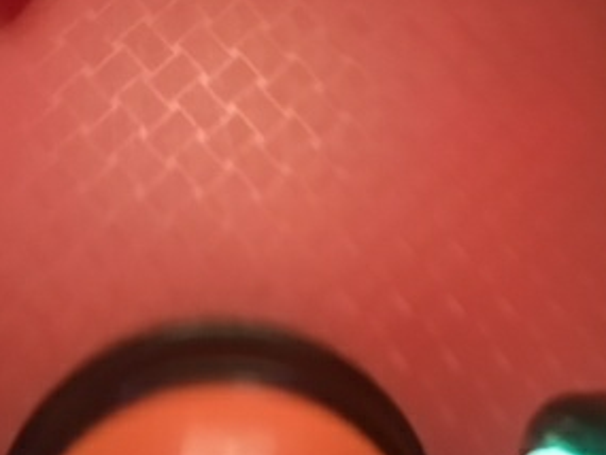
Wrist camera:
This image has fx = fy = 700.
**So how far away from us is pixel x=351, y=128 in this picture? Use a full sentence.**
The distance from the camera to pixel x=351, y=128 is 5.9in.

**Find the distance between pixel x=383, y=196 and the camera. Use a full sentence.**
The camera is separated from pixel x=383, y=196 by 5.9in.

**How far is it from pixel x=383, y=196 over to pixel x=260, y=285? Use a full sentence.**
Between pixel x=383, y=196 and pixel x=260, y=285, the distance is 1.3in.

**Between pixel x=188, y=132 and pixel x=585, y=234, how far is it? Use a full sentence.**
The direct distance between pixel x=585, y=234 and pixel x=188, y=132 works out to 3.5in.

